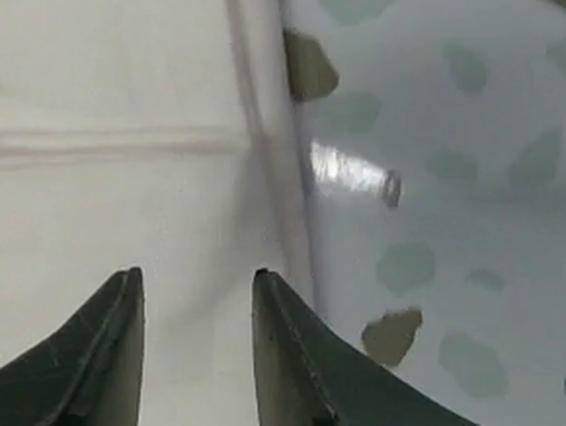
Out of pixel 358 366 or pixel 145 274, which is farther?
pixel 145 274

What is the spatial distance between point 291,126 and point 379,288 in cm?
4.5

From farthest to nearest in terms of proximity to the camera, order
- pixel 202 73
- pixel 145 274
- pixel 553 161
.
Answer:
pixel 145 274
pixel 202 73
pixel 553 161

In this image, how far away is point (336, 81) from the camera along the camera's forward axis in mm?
174

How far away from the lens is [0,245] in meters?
0.241

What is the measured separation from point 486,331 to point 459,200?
3.2 centimetres

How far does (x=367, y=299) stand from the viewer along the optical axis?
7.54 inches

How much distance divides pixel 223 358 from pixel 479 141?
3.79 inches

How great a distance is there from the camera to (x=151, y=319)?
222 millimetres

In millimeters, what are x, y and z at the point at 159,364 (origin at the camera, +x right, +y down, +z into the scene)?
(-37, 45, 227)

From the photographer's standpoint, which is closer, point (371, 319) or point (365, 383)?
point (365, 383)

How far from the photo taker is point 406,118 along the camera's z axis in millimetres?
171

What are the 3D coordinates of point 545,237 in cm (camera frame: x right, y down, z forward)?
(5.5, 0.5, 16.9)

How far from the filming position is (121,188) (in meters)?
0.210

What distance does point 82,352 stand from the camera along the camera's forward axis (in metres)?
0.097

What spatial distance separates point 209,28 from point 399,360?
0.093 m

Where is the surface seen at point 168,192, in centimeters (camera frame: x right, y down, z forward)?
(-3.1, -0.5, 20.3)

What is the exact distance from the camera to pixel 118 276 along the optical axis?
138 millimetres

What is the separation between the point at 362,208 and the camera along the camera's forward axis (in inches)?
7.21

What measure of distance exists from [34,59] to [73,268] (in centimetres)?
6.5

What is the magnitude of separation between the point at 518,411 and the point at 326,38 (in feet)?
0.320

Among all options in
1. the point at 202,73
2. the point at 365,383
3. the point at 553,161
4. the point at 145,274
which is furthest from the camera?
the point at 145,274
